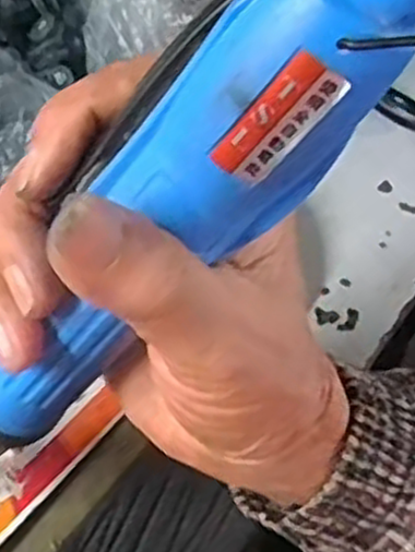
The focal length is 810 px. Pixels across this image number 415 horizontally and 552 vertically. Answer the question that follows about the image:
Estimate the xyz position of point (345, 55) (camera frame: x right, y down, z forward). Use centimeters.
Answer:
(2.5, -3.9, 14.3)

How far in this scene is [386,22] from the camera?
0.14 m

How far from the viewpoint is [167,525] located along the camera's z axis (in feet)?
0.93

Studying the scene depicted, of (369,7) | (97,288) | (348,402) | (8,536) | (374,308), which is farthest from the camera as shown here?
(374,308)

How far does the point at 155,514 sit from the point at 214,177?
15.7 centimetres

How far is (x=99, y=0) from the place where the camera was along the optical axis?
358 millimetres

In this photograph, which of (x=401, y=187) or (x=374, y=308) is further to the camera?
(x=401, y=187)

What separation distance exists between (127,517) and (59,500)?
0.03 meters

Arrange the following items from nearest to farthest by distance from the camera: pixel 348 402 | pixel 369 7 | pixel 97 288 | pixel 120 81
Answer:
pixel 369 7
pixel 97 288
pixel 120 81
pixel 348 402

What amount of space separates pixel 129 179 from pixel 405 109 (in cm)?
28.4

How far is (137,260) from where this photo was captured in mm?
165

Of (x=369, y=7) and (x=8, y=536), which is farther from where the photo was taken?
(x=8, y=536)

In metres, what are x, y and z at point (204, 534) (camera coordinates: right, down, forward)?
(-0.001, 0.087, 0.283)

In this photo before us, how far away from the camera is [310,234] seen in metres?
0.37

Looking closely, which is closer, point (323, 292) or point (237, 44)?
point (237, 44)

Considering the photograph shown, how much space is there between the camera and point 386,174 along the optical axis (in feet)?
1.31

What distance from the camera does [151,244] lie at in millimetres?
167

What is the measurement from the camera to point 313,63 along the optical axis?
0.478 ft

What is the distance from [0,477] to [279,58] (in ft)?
0.67

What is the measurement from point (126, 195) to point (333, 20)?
0.06 meters

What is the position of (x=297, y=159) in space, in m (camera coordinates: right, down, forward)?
(0.018, -0.024, 0.163)

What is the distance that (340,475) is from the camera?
0.23 metres

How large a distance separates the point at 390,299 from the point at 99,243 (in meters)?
0.23
